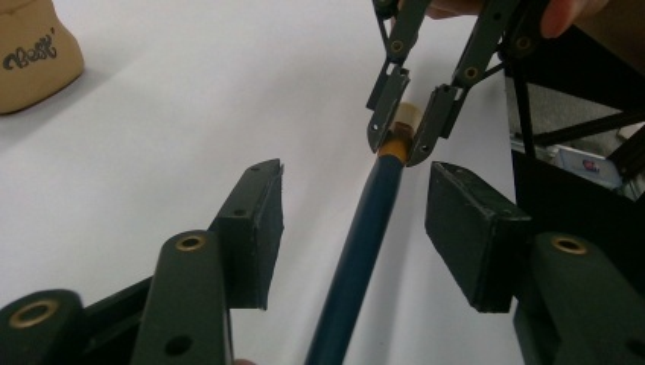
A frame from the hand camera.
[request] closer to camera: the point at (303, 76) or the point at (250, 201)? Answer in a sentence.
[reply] The closer one is the point at (250, 201).
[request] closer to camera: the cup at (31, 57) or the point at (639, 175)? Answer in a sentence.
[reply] The closer one is the cup at (31, 57).
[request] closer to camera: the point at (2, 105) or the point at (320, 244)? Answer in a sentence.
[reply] The closer one is the point at (320, 244).
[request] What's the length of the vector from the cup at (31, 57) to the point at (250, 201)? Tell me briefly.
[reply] About 22.9 cm.
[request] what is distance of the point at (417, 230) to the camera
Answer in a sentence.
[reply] The point at (417, 230) sits about 19.4 cm away.
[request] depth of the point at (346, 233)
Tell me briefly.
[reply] Roughly 18.8 cm.
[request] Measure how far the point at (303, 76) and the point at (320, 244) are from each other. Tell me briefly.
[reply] Close to 15.6 cm.
